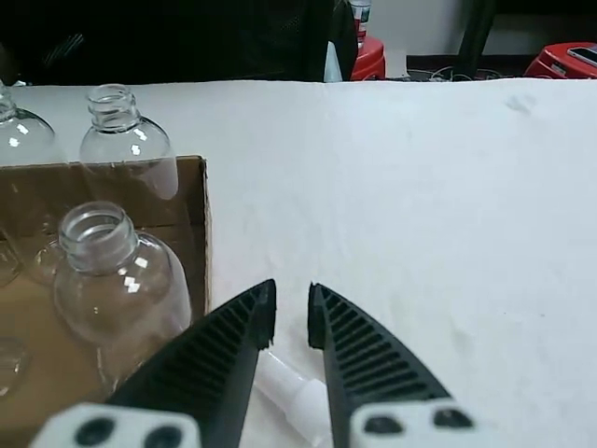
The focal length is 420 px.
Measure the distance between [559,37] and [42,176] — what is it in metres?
2.59

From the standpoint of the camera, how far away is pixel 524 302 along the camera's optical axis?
10.31 inches

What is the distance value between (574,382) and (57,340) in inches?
11.02

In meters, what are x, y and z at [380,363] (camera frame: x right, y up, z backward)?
(0.016, -0.032, -0.096)

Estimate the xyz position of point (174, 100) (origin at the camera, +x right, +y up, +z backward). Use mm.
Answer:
(-133, 124, -420)

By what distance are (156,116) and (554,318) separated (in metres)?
0.36

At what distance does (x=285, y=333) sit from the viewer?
0.24 m

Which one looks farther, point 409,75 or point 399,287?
point 409,75

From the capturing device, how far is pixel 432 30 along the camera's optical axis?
2.08m

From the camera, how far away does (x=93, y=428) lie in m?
0.07

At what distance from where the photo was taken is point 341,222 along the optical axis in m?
0.31

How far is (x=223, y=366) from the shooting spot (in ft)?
0.32

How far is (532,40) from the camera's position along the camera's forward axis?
2.18 m

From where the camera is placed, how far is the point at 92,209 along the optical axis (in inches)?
5.23

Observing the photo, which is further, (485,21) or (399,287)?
(485,21)

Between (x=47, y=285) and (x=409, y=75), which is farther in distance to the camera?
(x=409, y=75)

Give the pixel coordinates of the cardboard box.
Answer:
(200,224)

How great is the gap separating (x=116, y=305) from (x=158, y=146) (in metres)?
0.09
